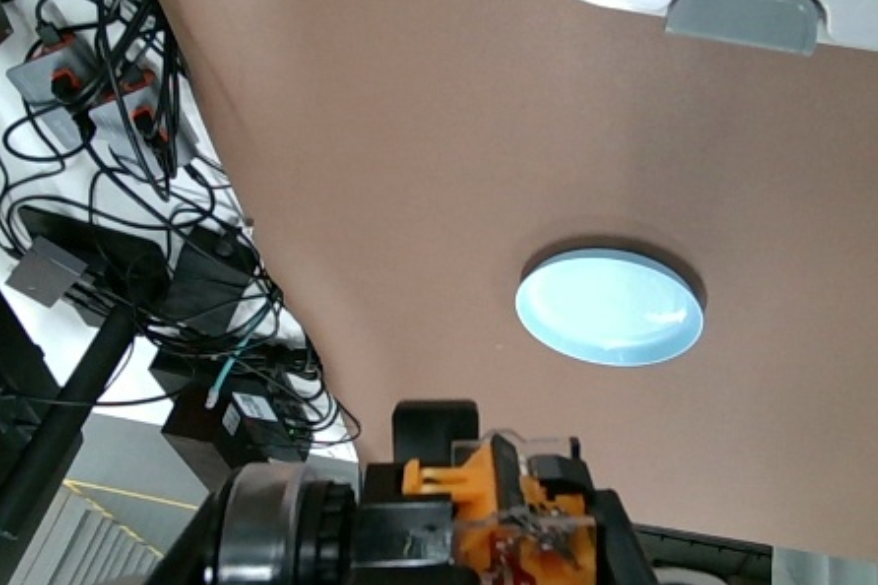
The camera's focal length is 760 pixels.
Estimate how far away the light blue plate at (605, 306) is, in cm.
74.4
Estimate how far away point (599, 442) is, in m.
1.004
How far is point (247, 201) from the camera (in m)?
0.770
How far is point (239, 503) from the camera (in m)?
0.134
